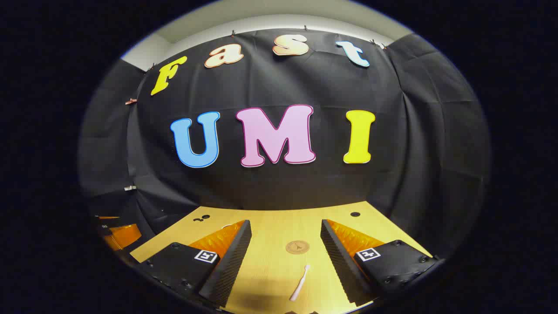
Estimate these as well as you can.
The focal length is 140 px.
The scene depth at the surface at (298, 175) is 27 inches.
The scene depth at the surface at (163, 136) is 23 inches.
The scene depth at the coaster at (297, 247) is 17 inches.
